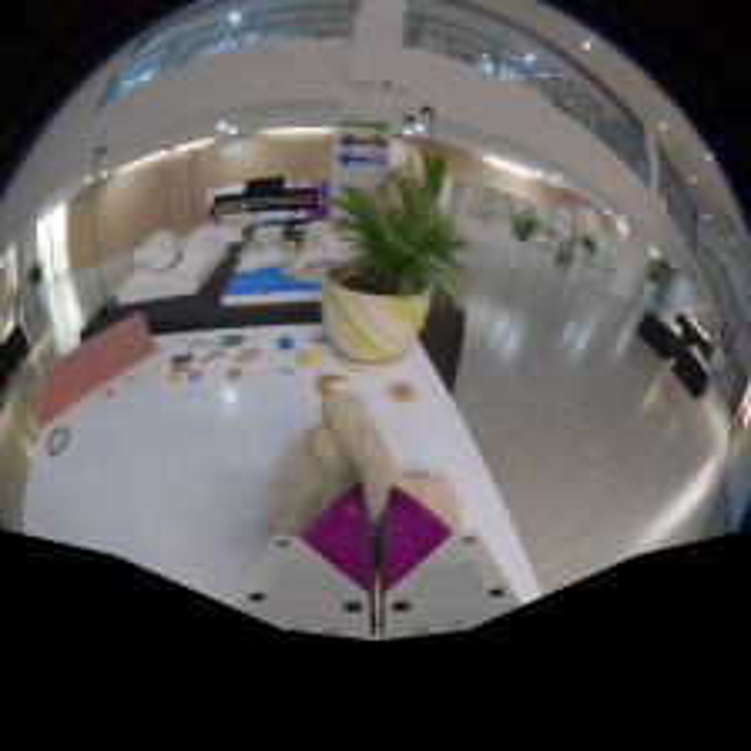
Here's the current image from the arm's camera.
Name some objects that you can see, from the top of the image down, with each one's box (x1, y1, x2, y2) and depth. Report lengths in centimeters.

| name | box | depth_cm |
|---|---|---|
| potted green plant | [322, 151, 466, 365] | 36.1 |
| potted green plant | [506, 208, 557, 268] | 393.8 |
| potted green plant | [580, 235, 597, 258] | 435.0 |
| blue folder | [221, 268, 322, 305] | 71.9 |
| colorful sticker sheet | [158, 332, 272, 386] | 49.0 |
| round wooden coaster | [386, 382, 419, 402] | 47.0 |

